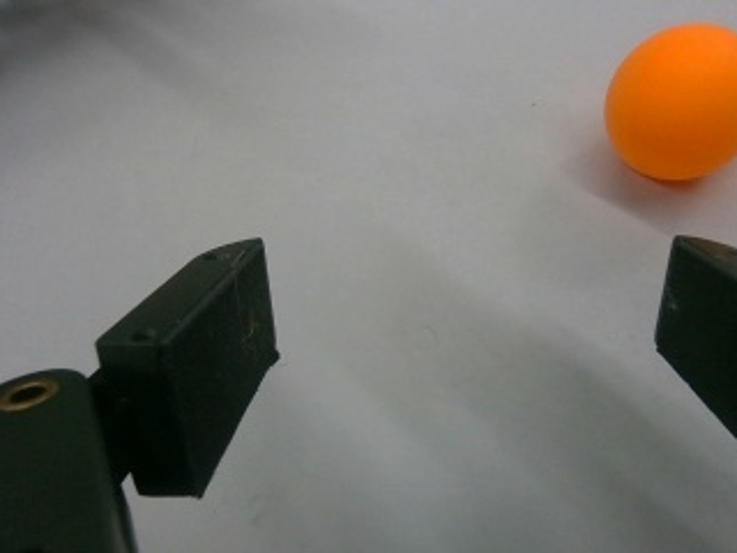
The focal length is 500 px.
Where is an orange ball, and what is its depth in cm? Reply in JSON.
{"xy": [689, 86], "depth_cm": 12.1}
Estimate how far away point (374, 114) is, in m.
0.186
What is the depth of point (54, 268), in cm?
18.4
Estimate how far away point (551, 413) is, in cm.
12.5
